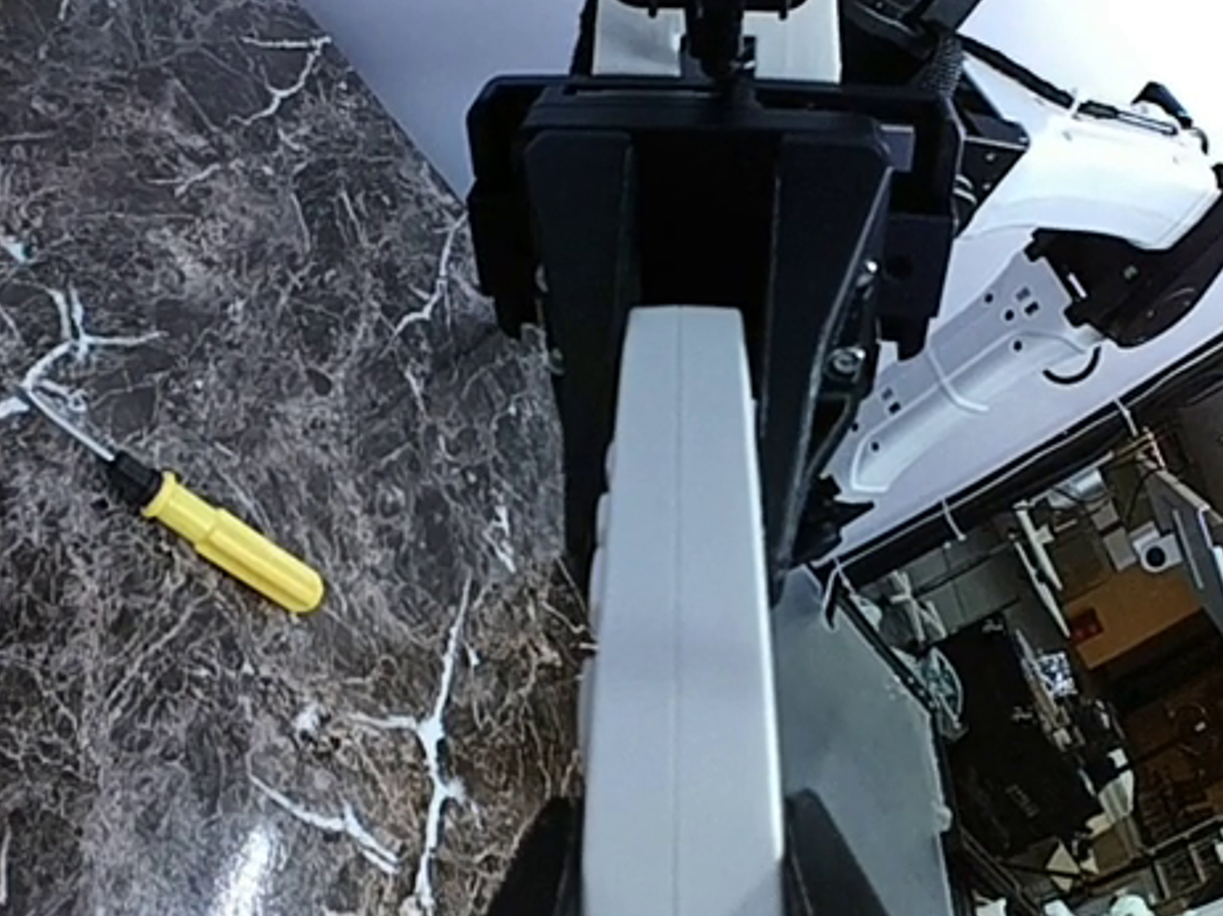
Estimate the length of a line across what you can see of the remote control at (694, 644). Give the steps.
True size ~ 2.0 cm
Opposite edges: (594, 644), (771, 644)
Size in the image = 771 - 594 = 177 px
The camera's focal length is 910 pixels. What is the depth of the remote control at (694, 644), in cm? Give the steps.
Distance = focal length * true size / size in the image = 910 * 2.0 / 177 = 10.3 cm
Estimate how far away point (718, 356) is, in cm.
13.8
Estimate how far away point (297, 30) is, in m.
0.595
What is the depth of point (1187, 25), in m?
0.650
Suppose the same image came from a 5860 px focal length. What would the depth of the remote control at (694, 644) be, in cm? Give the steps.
Distance = focal length * true size / size in the image = 5860 * 2.0 / 177 = 66.2 cm
